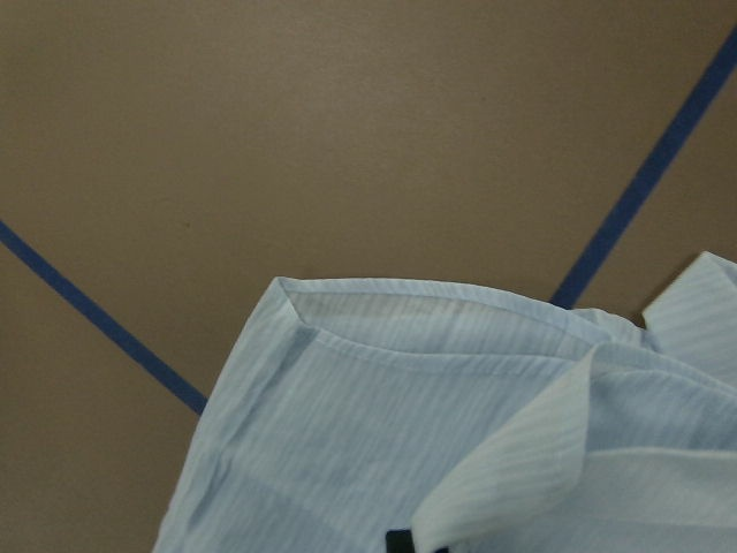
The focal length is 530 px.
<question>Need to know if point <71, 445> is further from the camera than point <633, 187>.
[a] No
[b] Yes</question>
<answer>[b]</answer>
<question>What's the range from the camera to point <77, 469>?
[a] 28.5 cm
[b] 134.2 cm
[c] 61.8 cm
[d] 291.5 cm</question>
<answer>[a]</answer>
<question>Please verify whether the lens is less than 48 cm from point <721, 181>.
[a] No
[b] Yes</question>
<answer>[b]</answer>
